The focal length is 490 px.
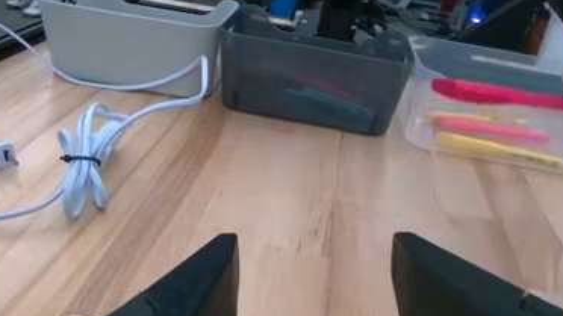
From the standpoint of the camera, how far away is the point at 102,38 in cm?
49.9

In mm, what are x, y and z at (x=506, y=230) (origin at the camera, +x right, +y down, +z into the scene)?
(182, 59, 397)

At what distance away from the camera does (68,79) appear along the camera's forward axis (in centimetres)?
52.8

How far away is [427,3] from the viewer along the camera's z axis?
371.8 cm

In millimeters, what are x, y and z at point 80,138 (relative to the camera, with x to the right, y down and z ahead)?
(-146, -14, 354)

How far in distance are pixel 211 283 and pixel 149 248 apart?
0.829 ft

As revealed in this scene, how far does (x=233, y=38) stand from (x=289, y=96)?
0.079m

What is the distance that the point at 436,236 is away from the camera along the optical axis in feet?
1.234

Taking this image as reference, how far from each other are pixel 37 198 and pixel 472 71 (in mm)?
547

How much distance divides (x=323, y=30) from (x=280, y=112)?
0.257 meters

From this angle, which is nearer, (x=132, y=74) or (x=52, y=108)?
(x=52, y=108)

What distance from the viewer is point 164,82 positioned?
1.690 ft

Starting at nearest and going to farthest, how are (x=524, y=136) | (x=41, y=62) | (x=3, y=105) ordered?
(x=3, y=105) < (x=524, y=136) < (x=41, y=62)

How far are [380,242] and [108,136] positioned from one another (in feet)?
0.713

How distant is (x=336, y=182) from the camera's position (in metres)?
0.426

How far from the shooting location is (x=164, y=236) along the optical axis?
329mm

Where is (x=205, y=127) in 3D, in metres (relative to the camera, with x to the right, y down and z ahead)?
(-0.075, -0.029, 0.479)

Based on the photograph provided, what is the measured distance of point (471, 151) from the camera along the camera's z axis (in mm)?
508

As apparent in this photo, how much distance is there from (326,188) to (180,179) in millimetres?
120

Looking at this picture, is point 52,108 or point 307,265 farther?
point 52,108

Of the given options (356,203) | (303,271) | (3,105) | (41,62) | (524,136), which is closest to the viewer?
(303,271)

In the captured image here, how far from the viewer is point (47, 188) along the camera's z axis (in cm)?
35.6

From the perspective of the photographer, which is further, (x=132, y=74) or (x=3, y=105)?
(x=132, y=74)
